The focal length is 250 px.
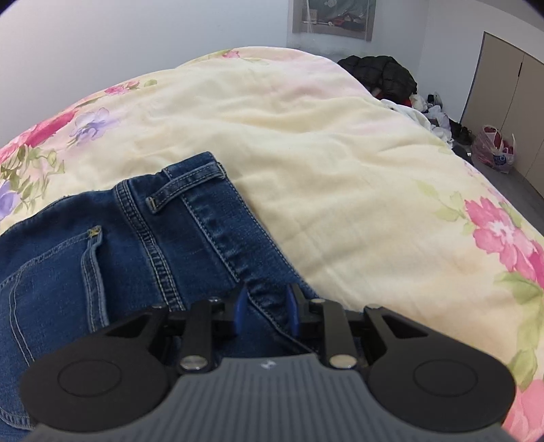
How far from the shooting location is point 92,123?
0.267 m

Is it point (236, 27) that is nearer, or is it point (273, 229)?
point (273, 229)

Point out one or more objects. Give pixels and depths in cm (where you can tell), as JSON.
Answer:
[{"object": "plastic bag", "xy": [494, 149]}, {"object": "back pocket", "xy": [51, 272]}, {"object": "waistband", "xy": [217, 218], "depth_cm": 16.0}, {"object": "dark jacket", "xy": [377, 75], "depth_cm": 145.6}]

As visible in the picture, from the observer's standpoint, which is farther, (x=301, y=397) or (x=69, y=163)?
(x=69, y=163)

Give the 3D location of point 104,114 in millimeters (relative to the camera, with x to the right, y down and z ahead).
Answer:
(-236, -163, 281)

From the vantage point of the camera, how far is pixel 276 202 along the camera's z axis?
0.615ft

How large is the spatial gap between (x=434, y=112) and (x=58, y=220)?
2600 millimetres

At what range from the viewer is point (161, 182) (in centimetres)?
16.4

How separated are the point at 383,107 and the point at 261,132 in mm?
182

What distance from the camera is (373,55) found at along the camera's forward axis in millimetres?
1812

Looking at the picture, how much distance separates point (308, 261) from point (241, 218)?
0.164 feet

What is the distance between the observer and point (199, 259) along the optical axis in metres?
0.145

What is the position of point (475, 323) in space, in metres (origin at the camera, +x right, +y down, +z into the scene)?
(0.131, 0.060, 0.113)

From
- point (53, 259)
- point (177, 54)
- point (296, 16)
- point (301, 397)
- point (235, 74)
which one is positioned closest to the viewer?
point (301, 397)

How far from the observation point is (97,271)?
0.128 metres

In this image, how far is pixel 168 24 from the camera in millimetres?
1045

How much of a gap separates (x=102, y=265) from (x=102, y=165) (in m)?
0.143

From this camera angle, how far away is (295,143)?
23.2 centimetres
